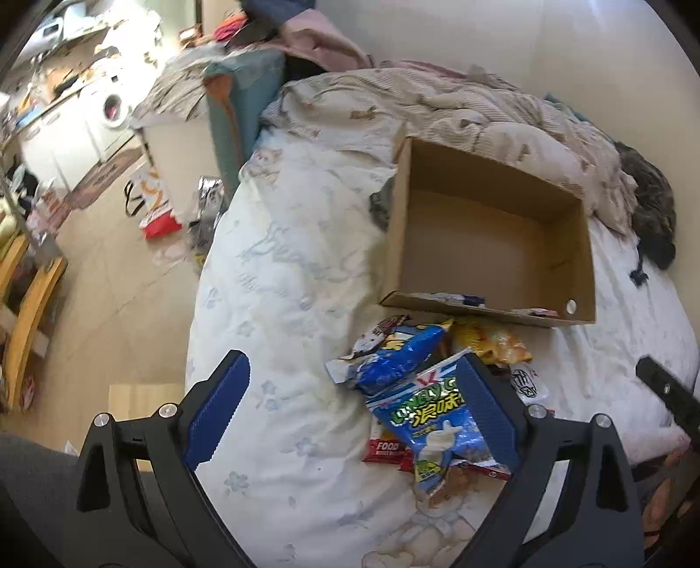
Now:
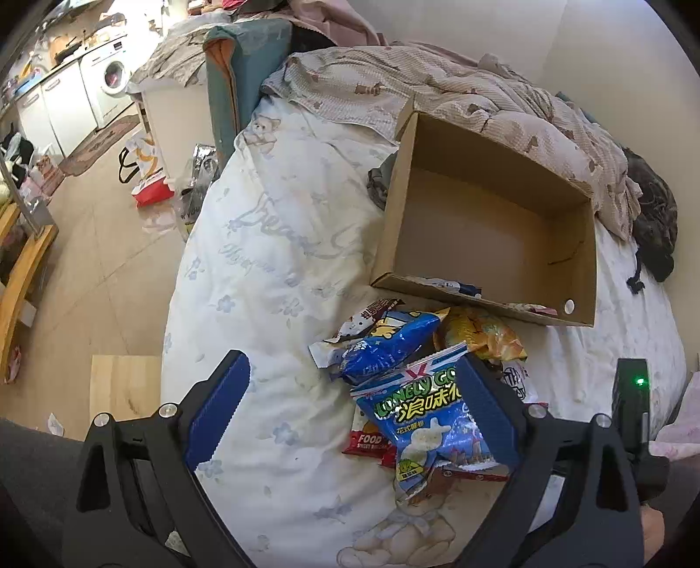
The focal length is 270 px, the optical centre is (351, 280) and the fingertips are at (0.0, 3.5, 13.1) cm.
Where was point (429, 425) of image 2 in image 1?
[442, 427]
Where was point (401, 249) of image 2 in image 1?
[405, 268]
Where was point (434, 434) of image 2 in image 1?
[448, 435]
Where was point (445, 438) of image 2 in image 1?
[458, 437]
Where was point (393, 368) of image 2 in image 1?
[405, 378]
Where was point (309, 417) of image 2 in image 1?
[329, 429]
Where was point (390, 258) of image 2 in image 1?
[395, 276]
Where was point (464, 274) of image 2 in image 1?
[467, 286]
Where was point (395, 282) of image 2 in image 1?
[402, 300]
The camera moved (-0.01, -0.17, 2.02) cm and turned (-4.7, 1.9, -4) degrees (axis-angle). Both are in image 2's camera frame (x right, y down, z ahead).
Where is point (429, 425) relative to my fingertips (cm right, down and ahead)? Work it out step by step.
Same point in image 1: (442, 427)
Lens distortion: too large to triangulate
Depth ≈ 16.8 cm
Right of the camera ≈ 5.6 cm
Down from the camera ≈ 10.4 cm
Offset = (right, down, depth) − fingertips = (5.6, 10.4, 16.8) − (0.0, 3.5, 13.1) = (5.6, 6.9, 3.7) cm
Would closing now pinch that exact spot? no
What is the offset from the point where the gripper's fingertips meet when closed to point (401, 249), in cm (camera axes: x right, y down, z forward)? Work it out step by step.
Same point in image 1: (405, 268)
Lens distortion: small
Without the rotation = (405, 268) rotated by (4.7, -1.9, 4) degrees = (398, 249)
Parallax in x = 398 − 401 = -3 px, too small to triangulate
Depth ≈ 32.2 cm
Right of the camera = (x − centre x) × depth / focal length = (401 − 351) × 32.2 / 270 = 6.0 cm
Down from the camera = (y − centre y) × depth / focal length = (249 − 280) × 32.2 / 270 = -3.7 cm
Offset = (right, down, depth) − fingertips = (6.0, -3.7, 32.2) − (0.0, 3.5, 13.1) = (6.0, -7.2, 19.1) cm
Would closing now pinch that exact spot? no
